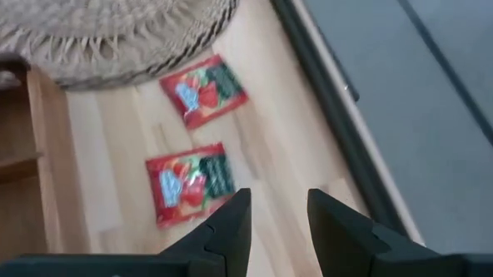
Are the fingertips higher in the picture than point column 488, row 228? yes
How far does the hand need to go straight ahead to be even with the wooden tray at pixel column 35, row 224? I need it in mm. 88
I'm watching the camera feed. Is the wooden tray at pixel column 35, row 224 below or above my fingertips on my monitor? below
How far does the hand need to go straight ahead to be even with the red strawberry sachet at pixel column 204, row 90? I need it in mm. 196
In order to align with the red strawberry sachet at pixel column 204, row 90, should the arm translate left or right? left
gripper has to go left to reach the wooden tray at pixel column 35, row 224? yes
